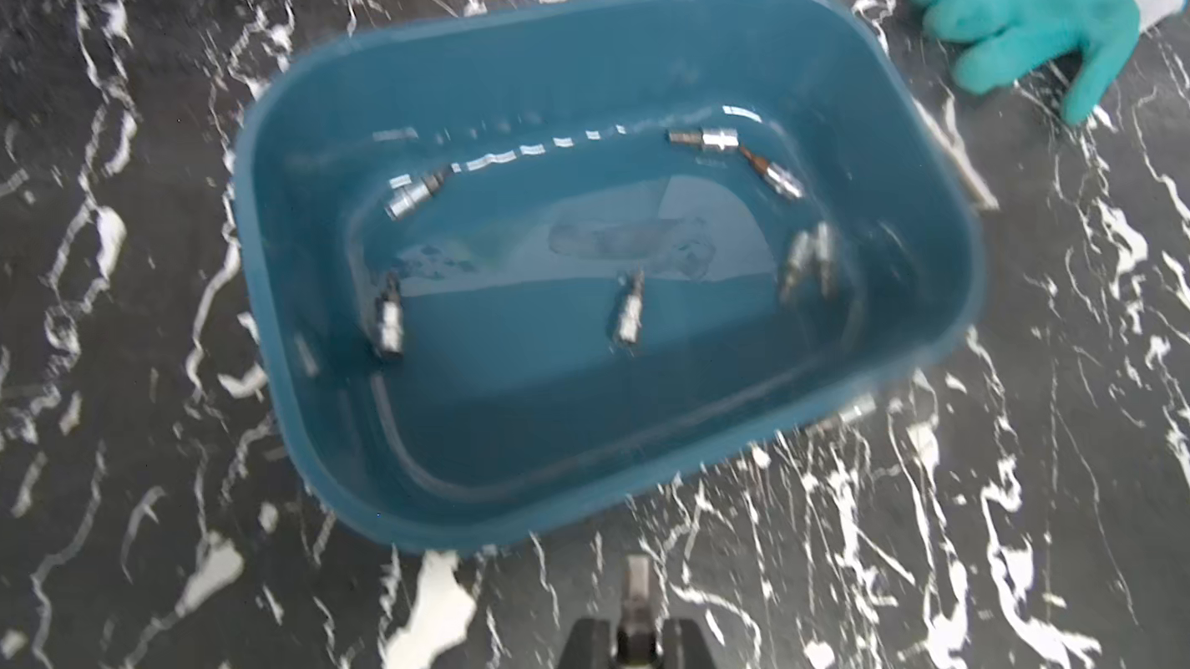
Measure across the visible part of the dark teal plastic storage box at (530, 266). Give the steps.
Real size ≈ 24.6 cm
Opposite edges: (258, 329), (948, 170)
Size in the image = √((948 − 258)² + (329 − 170)²) = 708 px
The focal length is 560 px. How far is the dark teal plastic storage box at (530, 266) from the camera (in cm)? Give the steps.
Distance = focal length × real size / size in the image = 560 × 24.6 / 708 = 19.5 cm
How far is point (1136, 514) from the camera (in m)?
0.267
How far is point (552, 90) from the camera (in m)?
0.241
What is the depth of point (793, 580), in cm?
22.7
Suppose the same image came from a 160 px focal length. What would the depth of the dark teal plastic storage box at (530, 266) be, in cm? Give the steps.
Distance = focal length × real size / size in the image = 160 × 24.6 / 708 = 5.6 cm
